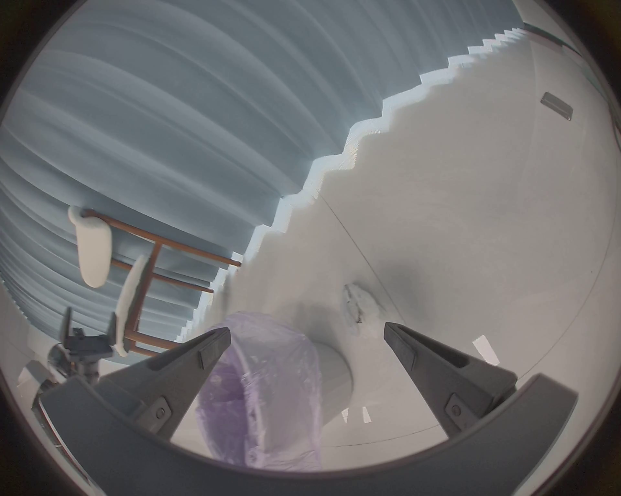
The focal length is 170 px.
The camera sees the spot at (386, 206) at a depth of 38.3 centimetres.
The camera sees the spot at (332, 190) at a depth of 53.9 centimetres.
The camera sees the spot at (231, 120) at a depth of 37.3 centimetres.
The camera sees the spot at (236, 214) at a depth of 64.4 centimetres.
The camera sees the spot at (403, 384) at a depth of 22.5 centimetres.
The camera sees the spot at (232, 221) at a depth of 67.6 centimetres.
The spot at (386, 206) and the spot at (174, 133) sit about 66.8 centimetres from each other.
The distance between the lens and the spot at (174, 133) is 36.8 centimetres.
